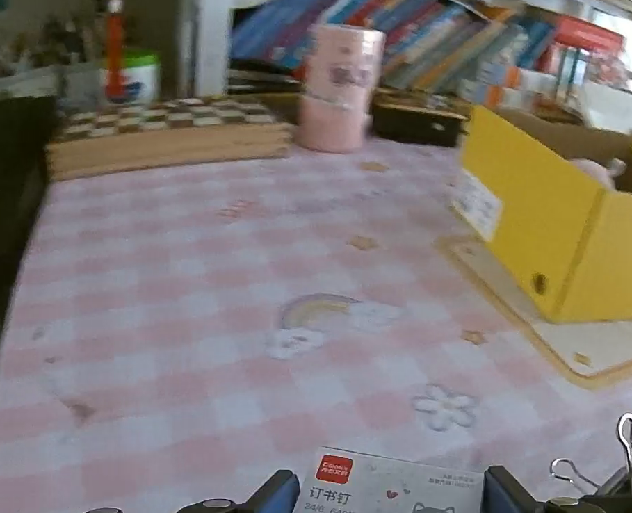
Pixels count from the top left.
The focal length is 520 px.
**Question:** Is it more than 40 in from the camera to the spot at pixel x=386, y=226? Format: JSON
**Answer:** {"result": false}

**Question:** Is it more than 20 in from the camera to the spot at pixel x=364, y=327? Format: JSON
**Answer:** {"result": false}

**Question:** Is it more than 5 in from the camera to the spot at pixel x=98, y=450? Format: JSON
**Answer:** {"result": true}

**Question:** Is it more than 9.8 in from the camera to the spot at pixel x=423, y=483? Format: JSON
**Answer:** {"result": false}

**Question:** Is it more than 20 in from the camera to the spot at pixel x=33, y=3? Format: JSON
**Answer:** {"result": true}

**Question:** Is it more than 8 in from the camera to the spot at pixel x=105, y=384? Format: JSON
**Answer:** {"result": true}

